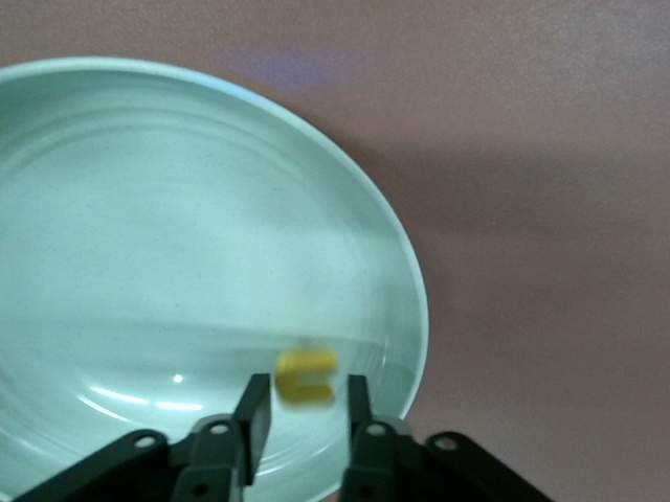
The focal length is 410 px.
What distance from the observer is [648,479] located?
0.23 metres

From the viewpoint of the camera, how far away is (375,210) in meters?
0.14

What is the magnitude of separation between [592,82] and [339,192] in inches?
3.97

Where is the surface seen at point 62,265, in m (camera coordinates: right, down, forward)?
(-0.105, 0.005, 0.153)

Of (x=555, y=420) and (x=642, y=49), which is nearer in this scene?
(x=642, y=49)

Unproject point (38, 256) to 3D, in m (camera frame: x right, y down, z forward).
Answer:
(-0.112, 0.002, 0.151)

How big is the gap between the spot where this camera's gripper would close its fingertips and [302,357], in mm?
17

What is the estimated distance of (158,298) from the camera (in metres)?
0.16

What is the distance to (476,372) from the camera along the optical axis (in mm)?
193

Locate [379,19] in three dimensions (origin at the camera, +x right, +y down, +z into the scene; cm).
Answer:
(1.4, -7.7, 13.3)

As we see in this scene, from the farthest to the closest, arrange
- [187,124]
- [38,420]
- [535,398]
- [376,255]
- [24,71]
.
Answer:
[535,398], [38,420], [376,255], [187,124], [24,71]

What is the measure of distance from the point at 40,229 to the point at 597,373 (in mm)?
252

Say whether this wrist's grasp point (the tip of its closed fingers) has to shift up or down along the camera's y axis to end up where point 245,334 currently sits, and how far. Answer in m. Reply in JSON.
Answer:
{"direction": "up", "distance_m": 0.025}

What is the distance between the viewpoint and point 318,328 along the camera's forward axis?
172mm

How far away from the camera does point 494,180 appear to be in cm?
15.7

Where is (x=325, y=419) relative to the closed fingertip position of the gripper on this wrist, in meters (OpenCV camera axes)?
(0.005, 0.016, 0.020)

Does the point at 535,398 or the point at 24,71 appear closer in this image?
the point at 24,71

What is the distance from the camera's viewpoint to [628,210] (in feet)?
0.55

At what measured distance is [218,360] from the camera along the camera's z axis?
17.6 centimetres

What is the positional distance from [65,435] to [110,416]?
2.1 cm

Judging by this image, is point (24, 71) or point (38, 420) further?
point (38, 420)

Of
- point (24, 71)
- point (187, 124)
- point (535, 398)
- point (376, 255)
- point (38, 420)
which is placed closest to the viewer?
point (24, 71)

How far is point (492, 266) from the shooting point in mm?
172

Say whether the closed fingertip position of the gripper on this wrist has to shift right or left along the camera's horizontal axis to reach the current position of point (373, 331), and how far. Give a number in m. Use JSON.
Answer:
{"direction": "right", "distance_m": 0.025}

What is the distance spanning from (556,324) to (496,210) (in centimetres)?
6.7

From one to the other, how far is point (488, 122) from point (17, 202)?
17.1 cm

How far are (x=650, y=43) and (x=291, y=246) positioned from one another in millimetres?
148
